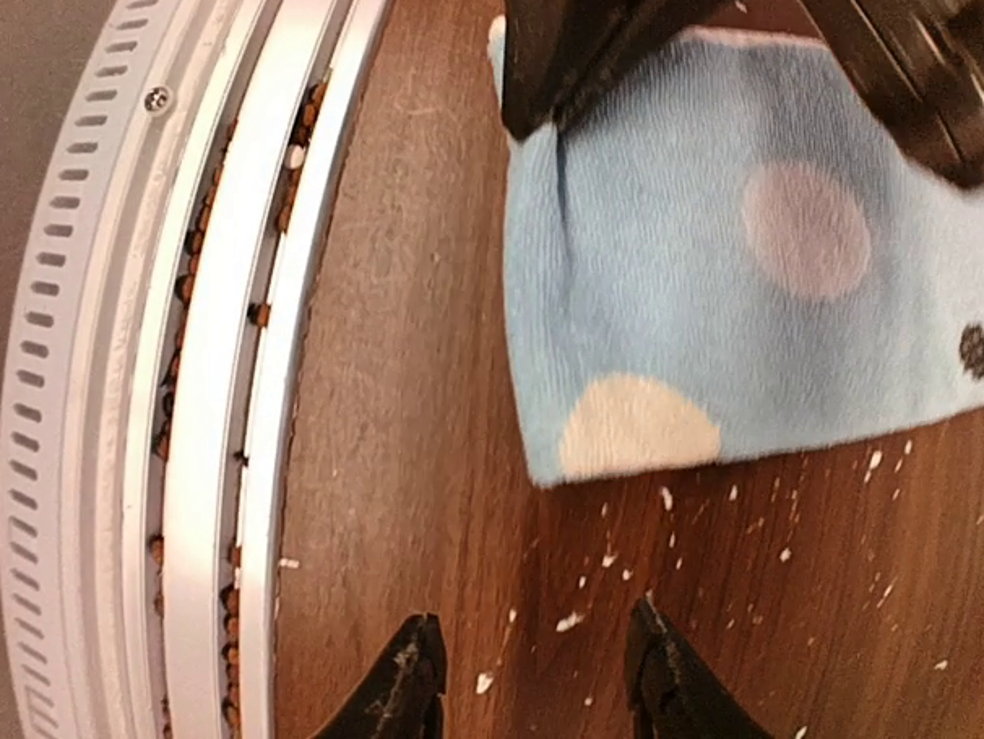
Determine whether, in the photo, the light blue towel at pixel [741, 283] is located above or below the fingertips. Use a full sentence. The light blue towel at pixel [741, 283] appears above the fingertips in the photo.
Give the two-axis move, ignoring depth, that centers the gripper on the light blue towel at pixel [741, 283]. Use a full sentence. Centering the claw on the light blue towel means moving it 5.9 centimeters to the right and 4.3 centimeters up.
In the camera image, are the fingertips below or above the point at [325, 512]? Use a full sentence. The fingertips appear below the point at [325, 512] in the camera image.
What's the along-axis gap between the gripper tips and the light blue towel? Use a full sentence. The axial distance from the jaws to the light blue towel is 8.1 centimeters.
